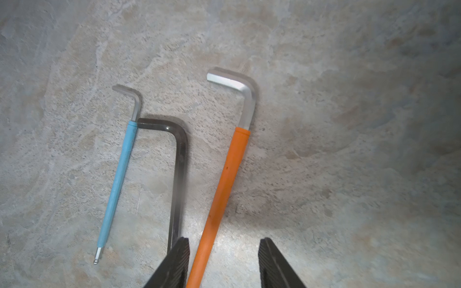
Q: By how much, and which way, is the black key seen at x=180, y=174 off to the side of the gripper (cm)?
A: It's 3.7 cm left.
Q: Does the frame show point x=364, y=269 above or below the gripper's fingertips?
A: Point x=364, y=269 appears below the gripper's fingertips in the frame.
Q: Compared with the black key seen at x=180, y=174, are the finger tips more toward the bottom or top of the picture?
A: The finger tips are nearer the bottom of the picture than the black key seen at x=180, y=174.
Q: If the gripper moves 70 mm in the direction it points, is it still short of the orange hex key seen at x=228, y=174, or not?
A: No
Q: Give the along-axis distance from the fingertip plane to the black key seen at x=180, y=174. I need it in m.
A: 0.047 m in the pointing direction.
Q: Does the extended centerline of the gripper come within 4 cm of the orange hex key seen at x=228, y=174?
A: Yes
